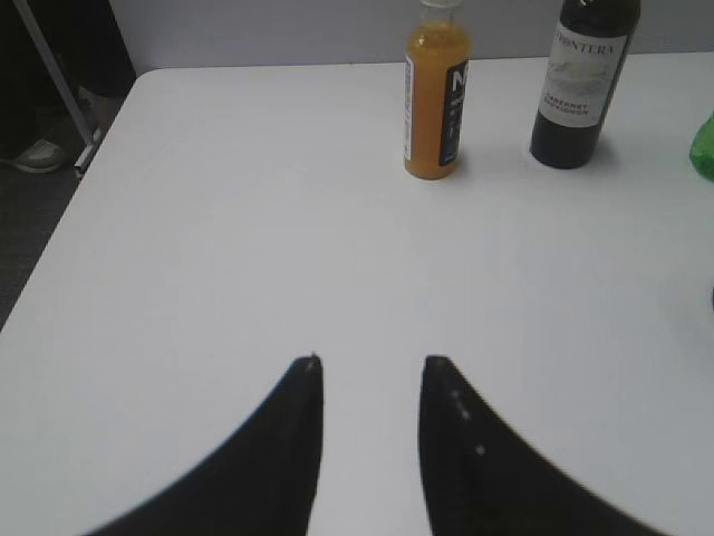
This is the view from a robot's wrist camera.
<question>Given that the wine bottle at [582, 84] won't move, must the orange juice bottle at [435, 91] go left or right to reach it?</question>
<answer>right</answer>
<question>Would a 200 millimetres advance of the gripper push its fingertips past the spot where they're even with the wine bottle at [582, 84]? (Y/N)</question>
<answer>N</answer>
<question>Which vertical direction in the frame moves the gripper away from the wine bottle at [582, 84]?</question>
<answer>down</answer>
